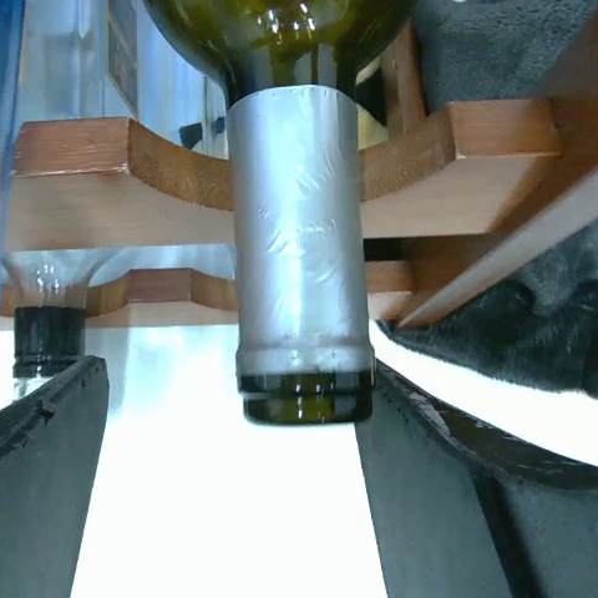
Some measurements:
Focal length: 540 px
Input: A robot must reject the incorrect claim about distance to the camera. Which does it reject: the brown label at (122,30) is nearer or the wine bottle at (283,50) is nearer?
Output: the brown label is nearer
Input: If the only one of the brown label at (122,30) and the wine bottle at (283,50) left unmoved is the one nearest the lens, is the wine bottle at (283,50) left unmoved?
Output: yes
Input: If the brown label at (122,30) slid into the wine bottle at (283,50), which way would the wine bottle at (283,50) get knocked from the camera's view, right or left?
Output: right
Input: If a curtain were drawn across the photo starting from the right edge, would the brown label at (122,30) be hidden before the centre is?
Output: no
